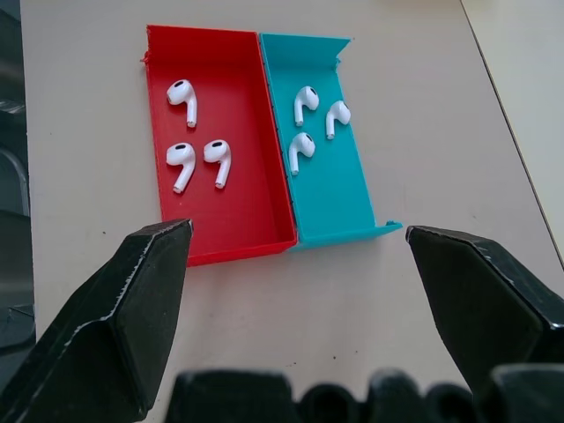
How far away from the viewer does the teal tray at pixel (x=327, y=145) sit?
around 25.3 cm
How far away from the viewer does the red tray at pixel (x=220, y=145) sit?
around 21.7 cm
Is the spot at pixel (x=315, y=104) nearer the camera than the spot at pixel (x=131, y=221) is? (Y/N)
N
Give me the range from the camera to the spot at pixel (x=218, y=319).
around 20.0 cm
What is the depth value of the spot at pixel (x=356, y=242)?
around 24.1 cm
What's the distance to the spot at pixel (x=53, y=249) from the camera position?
around 18.7 cm
